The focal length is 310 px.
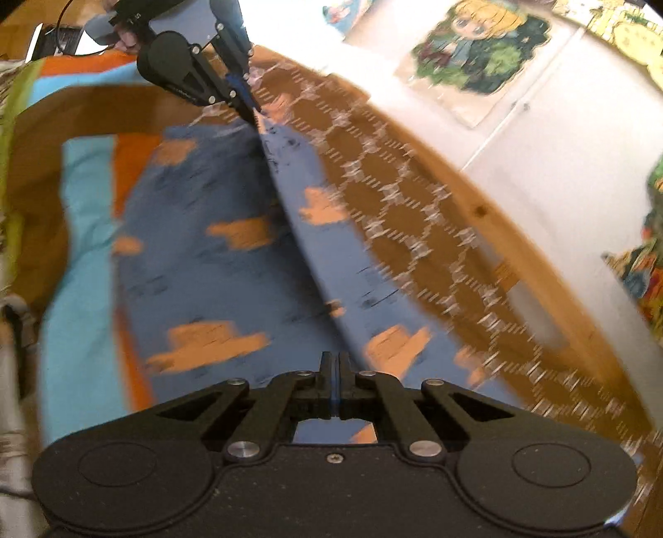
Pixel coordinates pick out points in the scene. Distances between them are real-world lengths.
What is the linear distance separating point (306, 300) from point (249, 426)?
9.36 inches

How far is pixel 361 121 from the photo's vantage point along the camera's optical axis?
0.470 m

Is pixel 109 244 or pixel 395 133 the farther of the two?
pixel 395 133

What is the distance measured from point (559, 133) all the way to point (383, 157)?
35.8 centimetres

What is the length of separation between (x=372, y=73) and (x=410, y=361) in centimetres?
72.7

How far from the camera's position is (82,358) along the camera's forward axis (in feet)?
0.465

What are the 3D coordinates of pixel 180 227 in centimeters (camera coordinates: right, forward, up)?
(-15.1, 27.3, 5.7)

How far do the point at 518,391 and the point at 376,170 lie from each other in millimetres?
379

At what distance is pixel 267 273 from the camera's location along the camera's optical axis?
305 mm

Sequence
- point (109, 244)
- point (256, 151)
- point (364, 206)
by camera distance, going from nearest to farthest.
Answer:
point (109, 244), point (256, 151), point (364, 206)

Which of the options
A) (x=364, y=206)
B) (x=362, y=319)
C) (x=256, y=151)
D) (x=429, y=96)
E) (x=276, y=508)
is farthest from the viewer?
(x=429, y=96)

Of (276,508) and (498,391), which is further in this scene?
(498,391)

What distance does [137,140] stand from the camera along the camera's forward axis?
25.8 centimetres

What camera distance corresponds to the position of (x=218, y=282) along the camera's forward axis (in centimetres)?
26.7

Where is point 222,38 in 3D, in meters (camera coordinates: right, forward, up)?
(-0.098, 0.192, 0.216)

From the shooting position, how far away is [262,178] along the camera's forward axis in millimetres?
348

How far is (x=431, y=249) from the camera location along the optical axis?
1.448 feet

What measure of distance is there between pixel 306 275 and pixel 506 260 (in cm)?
35.3

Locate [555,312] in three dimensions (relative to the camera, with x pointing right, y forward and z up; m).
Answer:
(0.364, 0.418, -0.043)

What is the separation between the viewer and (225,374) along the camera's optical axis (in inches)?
8.19

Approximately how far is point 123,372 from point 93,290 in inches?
2.94

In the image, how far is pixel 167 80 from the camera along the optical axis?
169 mm

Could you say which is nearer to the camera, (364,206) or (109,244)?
(109,244)
